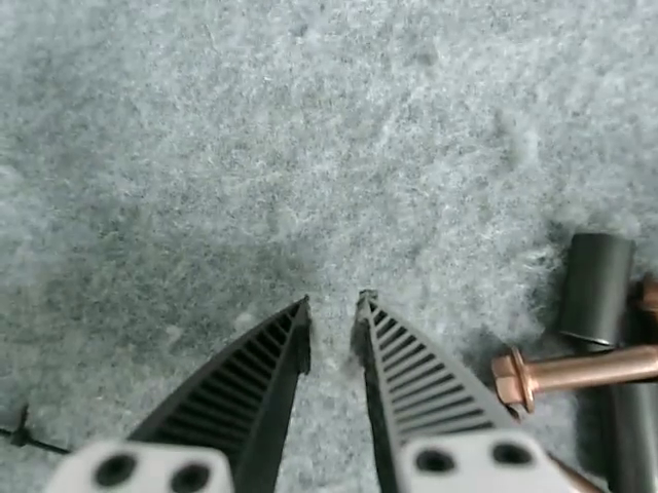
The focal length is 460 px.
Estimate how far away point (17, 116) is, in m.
0.170
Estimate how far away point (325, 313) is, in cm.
15.3
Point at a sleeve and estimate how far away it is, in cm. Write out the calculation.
Location: (596, 289)
Edges: (587, 342), (604, 234)
Span in the image = √((604 - 587)² + (342 - 234)²) = 109 px
Real span ≈ 3.3 cm
Distance from the camera = focal length × real span / span in the image = 460 × 3.3 / 109 = 13.9 cm
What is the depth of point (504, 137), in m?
0.160
